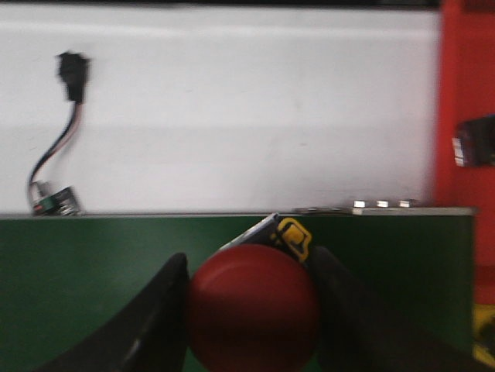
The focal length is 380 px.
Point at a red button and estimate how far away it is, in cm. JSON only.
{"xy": [252, 308], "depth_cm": 9.0}
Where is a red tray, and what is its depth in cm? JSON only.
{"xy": [465, 101], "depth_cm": 30.9}
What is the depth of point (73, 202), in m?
0.316
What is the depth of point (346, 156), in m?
0.314
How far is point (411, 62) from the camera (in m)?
0.317
